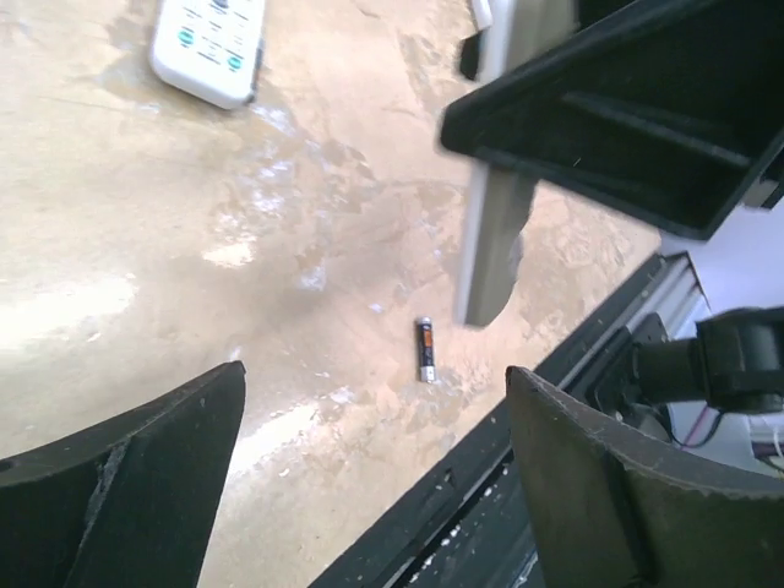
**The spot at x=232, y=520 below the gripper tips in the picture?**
Yes.

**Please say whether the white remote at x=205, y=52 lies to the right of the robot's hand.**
No.

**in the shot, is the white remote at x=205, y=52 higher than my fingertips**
Yes.

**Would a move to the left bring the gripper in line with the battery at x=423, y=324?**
No.

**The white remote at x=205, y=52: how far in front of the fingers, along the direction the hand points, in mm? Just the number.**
174

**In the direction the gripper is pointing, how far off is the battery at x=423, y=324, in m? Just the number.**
0.120

